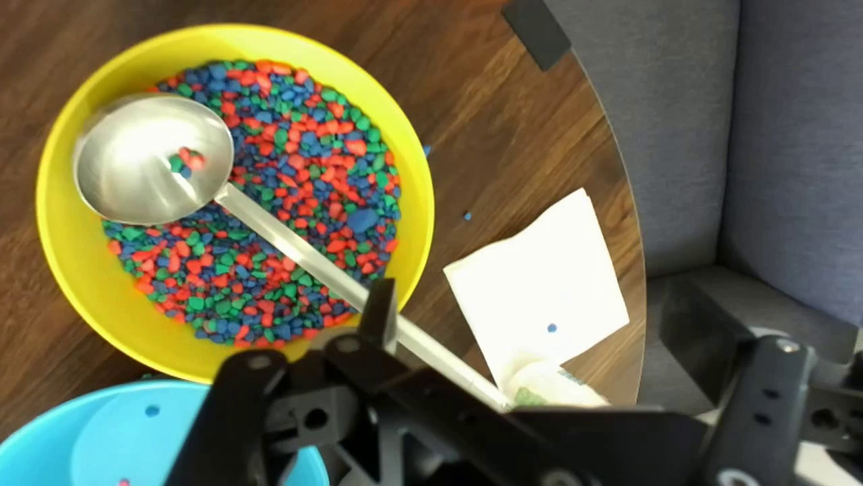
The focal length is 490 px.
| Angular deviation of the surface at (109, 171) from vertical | 53 deg |
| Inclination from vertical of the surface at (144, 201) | 64 deg |
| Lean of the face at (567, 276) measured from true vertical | 89 deg |
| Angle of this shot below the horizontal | 67 deg |
